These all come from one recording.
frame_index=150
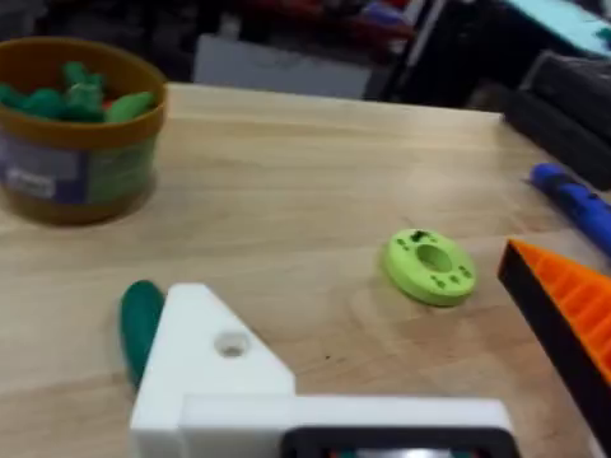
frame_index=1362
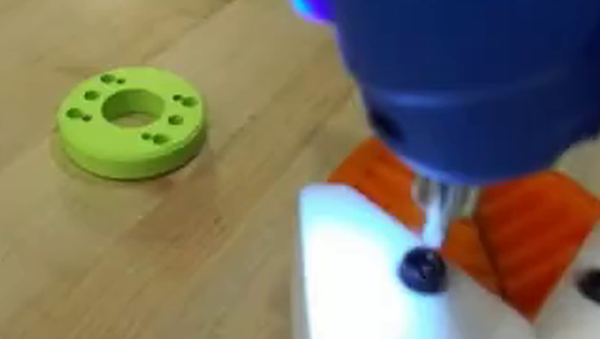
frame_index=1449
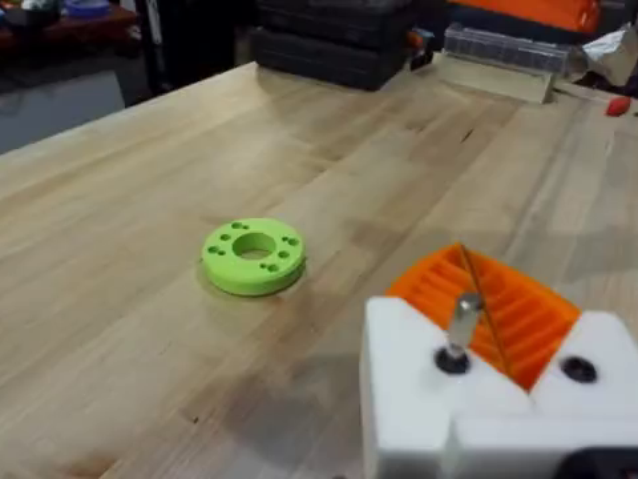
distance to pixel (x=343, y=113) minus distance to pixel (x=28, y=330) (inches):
13.6
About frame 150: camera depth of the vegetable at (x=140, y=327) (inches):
11.3
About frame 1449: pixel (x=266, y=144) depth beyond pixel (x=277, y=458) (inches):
13.1
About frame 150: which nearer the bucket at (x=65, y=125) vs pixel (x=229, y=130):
bucket at (x=65, y=125)
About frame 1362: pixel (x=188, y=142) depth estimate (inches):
15.9
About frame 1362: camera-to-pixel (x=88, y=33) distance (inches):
19.9
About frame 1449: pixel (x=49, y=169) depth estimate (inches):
22.0
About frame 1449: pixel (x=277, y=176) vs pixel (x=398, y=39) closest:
pixel (x=277, y=176)
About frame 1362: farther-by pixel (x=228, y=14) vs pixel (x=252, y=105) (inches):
3.3
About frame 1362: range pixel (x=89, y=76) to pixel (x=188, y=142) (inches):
4.4
